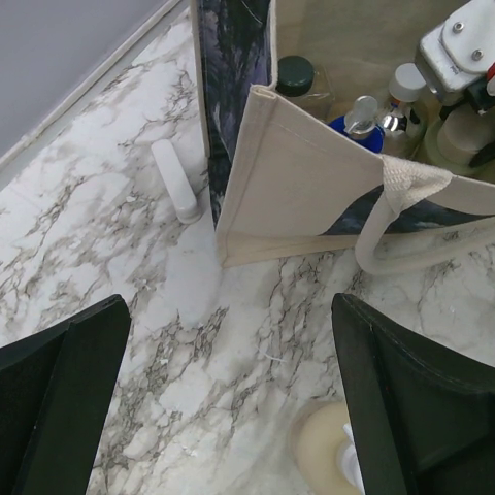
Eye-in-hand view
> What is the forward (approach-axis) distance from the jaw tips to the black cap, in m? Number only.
0.265
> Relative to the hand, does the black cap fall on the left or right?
right
